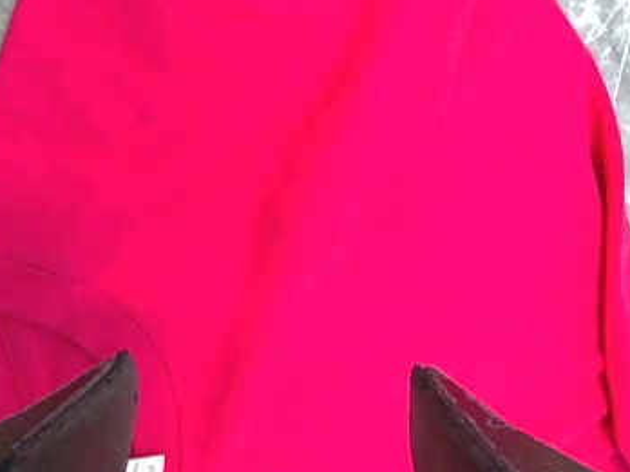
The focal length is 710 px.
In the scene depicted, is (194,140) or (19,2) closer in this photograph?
(19,2)

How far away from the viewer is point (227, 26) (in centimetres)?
27.8

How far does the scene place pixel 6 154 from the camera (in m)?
0.238

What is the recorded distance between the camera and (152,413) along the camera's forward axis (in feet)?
0.929

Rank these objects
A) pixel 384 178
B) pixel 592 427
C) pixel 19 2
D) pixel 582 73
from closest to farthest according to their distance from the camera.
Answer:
1. pixel 19 2
2. pixel 384 178
3. pixel 582 73
4. pixel 592 427

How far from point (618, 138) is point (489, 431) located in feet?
1.220

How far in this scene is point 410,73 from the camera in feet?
1.064

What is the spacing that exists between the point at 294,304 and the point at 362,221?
2.04 inches

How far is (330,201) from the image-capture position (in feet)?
1.034

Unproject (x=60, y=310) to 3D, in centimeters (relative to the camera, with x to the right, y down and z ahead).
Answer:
(-9.3, 2.7, 25.5)

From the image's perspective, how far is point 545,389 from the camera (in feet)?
1.493

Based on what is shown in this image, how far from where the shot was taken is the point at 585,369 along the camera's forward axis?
47.8cm

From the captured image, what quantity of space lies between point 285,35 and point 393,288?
0.436ft

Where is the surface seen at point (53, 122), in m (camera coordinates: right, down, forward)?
(-0.090, -0.039, 0.246)

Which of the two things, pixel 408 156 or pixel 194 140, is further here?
pixel 408 156

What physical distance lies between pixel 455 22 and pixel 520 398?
0.775ft

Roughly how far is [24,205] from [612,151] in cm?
33.5

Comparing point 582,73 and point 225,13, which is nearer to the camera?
point 225,13

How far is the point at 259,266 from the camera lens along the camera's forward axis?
11.85 inches

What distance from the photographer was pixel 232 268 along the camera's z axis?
0.966 ft

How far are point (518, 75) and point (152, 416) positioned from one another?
0.251 meters

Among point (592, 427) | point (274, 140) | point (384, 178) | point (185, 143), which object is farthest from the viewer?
point (592, 427)

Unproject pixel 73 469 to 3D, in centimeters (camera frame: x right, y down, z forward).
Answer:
(-3.7, 3.6, 10.6)
